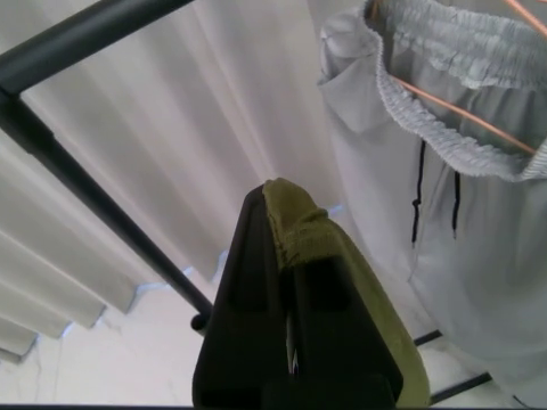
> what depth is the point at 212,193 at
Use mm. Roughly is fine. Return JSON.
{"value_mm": 1243}
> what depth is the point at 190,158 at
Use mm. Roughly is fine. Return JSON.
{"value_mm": 1114}
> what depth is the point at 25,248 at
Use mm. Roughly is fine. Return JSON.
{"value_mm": 1069}
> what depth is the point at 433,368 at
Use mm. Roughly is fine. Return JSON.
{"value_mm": 1045}
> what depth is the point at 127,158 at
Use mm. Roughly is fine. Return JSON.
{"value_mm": 1019}
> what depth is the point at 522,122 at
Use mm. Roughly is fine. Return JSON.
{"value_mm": 315}
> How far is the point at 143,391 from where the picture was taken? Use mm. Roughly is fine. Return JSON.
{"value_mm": 1235}
